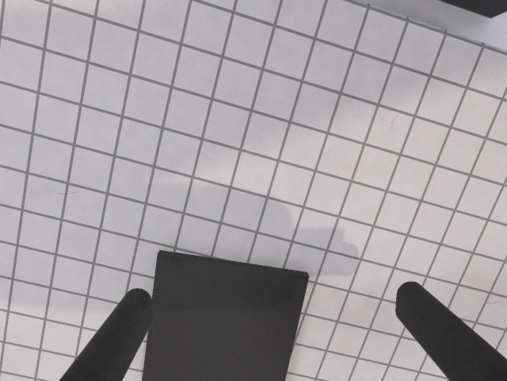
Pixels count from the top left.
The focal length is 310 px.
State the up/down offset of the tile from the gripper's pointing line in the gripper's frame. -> Down by 28 mm
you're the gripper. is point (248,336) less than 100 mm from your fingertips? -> Yes
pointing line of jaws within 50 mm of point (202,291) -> Yes
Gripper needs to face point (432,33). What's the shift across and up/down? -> Right by 75 mm and up by 117 mm
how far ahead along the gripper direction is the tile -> About 32 mm
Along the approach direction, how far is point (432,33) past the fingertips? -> About 34 mm
